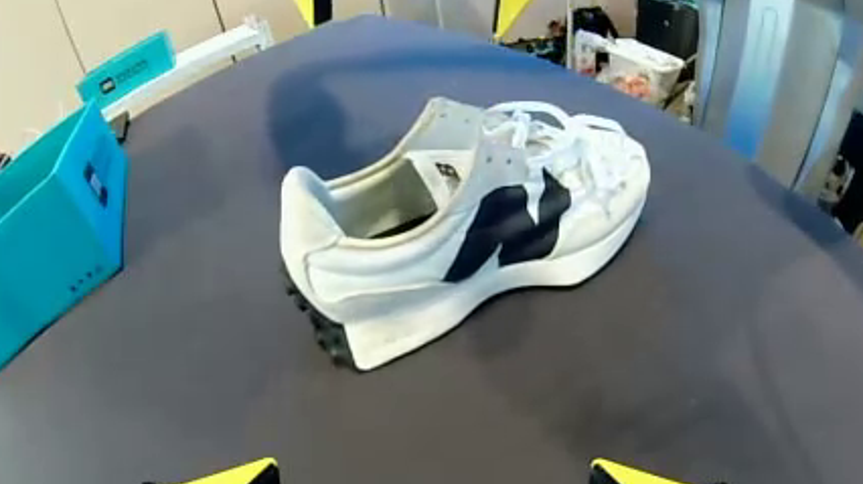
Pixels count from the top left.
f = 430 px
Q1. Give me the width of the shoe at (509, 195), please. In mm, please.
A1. Roughly 127 mm.

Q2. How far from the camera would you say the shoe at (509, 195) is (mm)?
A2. Roughly 240 mm.

